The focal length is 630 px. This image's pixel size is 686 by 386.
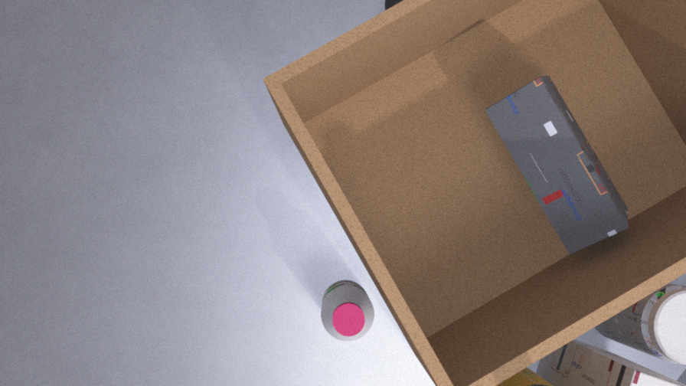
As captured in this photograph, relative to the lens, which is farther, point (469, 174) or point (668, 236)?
point (469, 174)

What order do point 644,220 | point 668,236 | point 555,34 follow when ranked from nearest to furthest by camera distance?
point 668,236, point 644,220, point 555,34

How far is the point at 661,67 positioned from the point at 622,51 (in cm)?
5.4

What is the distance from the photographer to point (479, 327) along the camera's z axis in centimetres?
63.2

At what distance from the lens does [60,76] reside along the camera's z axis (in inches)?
28.39

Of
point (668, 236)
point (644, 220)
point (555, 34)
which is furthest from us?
point (555, 34)

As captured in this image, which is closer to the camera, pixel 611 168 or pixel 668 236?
pixel 668 236

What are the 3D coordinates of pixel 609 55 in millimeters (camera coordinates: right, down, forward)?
(308, -159, 731)

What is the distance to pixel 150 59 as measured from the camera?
72.4 cm

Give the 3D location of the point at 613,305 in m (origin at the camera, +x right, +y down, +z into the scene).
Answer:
(0.213, 0.088, 0.498)

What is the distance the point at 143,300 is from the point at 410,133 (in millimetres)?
355

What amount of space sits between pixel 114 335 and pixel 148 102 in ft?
0.871

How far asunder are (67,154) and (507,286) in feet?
1.706

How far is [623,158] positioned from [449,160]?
20.0 centimetres

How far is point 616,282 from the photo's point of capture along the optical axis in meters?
0.533

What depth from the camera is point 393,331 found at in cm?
71.1

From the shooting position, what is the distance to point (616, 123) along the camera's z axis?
2.384 feet

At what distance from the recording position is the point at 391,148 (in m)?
0.720

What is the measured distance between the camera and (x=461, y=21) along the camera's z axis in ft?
2.161

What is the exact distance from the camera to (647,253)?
0.565 meters

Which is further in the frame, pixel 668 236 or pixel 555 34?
pixel 555 34

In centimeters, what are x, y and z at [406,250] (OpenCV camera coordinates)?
(7.1, 6.5, 71.4)

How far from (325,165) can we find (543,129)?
25.0cm
